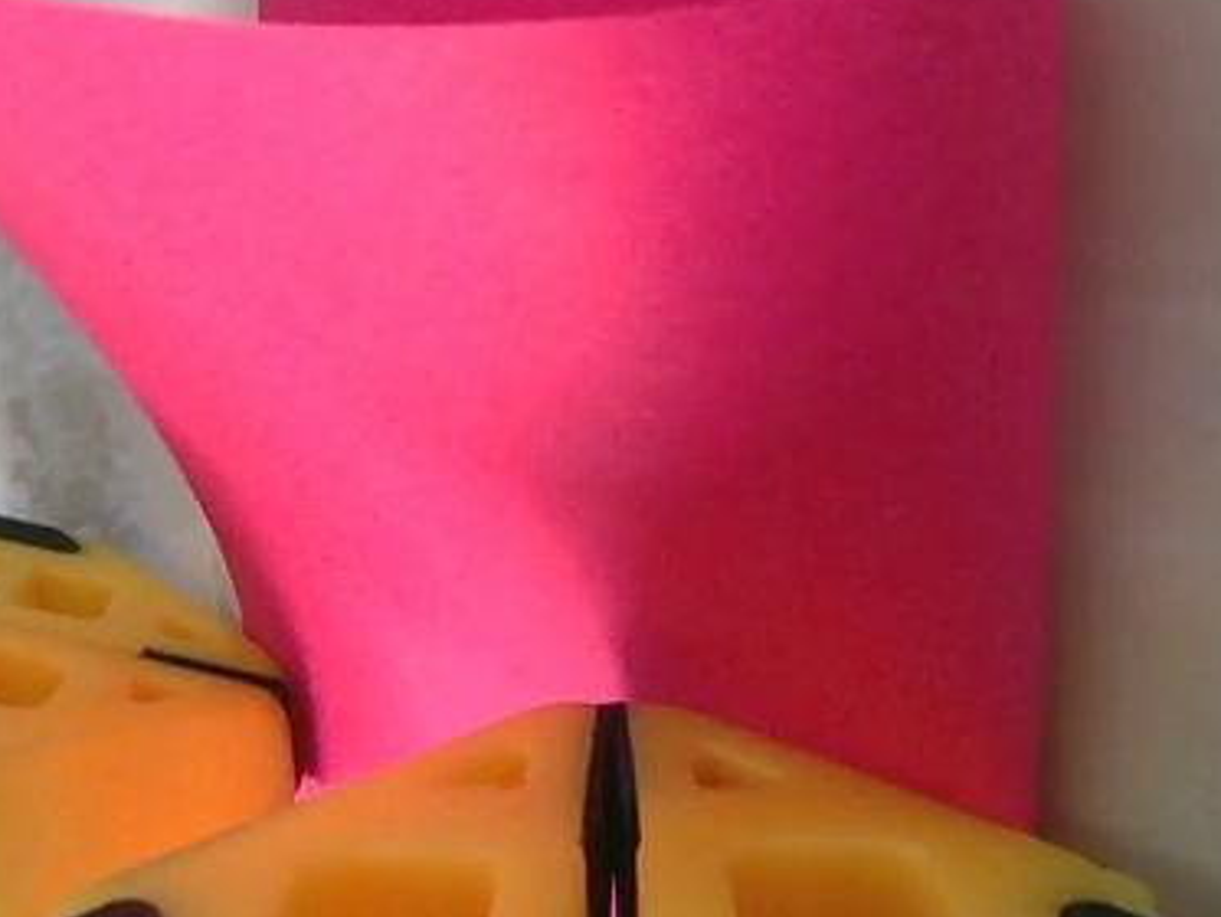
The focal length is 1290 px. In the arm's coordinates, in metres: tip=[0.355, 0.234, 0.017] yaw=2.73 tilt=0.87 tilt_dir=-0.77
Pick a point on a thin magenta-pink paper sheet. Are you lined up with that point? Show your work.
Thin magenta-pink paper sheet: at (643, 332)
Spot straight below the gripper: (675, 737)
Gap right in the image ≈ 0.004 m
Gap up in the image ≈ 0.033 m
Image right, in the arm's axes = (cos(yaw), sin(yaw)) = (cos(2.73), sin(2.73)) = (-0.916, 0.400)
Image up, in the arm's axes = (-sin(yaw), cos(yaw)) = (-0.400, -0.916)
Move = gap right × image right + gap up × image up = 0.004 × (-0.916, 0.400) + 0.033 × (-0.400, -0.916) = (-0.017, -0.029) m
Target = tip + move = (0.355, 0.234) + (-0.017, -0.029) = (0.338, 0.205) m
Length of the move = √((-0.017)² + (-0.029)²) = 0.034 m
Lined up (within 0.02 m)? 0.034 ≥ 0.02, so no
